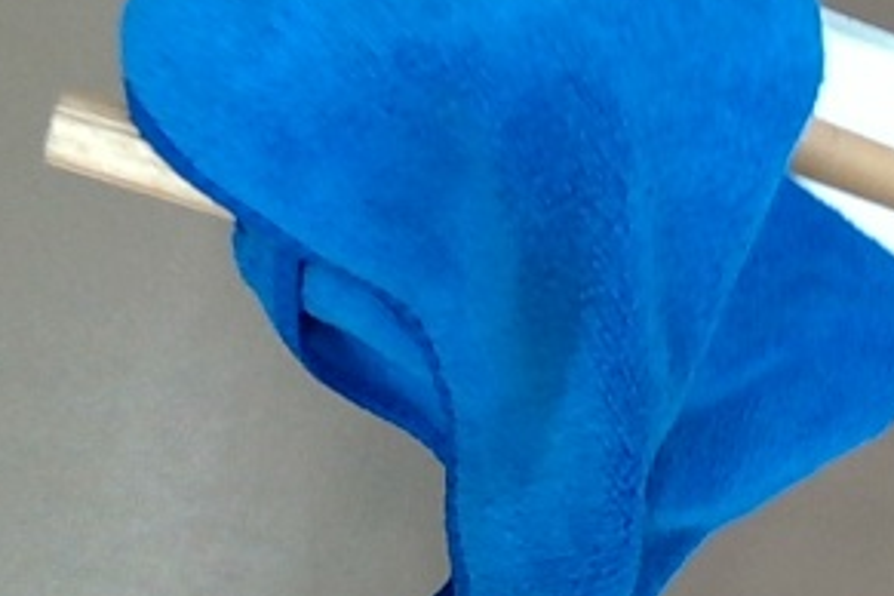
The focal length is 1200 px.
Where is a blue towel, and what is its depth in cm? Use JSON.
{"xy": [490, 81], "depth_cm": 18.6}
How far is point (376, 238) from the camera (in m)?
0.202
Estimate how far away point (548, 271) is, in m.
0.188
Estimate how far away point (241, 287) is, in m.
0.370
